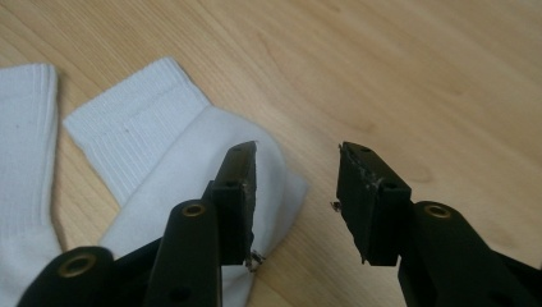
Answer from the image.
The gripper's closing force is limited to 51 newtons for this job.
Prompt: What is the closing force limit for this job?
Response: 51 newtons

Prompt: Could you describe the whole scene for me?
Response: White socks with ribbed cuffs lie on a light wood-grain surface, on the left side of the view. Two black gripper fingers reach in from the bottom, and the right side of the surface is mostly bare.

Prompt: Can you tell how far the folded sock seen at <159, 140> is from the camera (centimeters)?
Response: 15.7 cm

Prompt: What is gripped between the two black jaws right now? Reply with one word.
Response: Nothing

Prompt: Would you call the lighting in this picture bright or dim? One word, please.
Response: Dim

